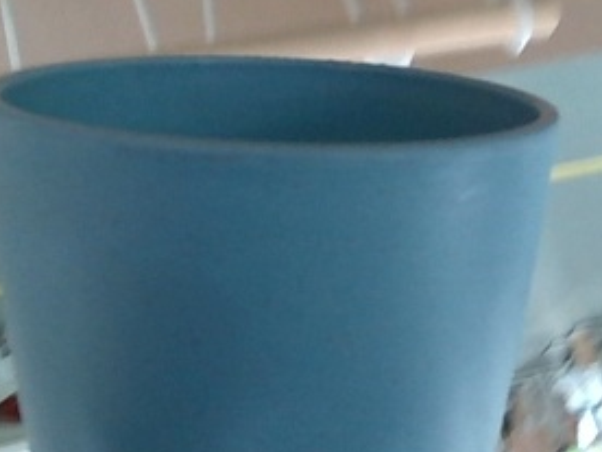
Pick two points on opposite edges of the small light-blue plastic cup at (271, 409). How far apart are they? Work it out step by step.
Real size ≈ 6.4 cm
Edge pixels: (25, 409), (502, 409)
Size in the image = 502 − 25 = 477 px
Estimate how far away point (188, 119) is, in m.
0.147
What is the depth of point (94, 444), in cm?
10.5
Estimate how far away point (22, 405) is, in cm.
11.6
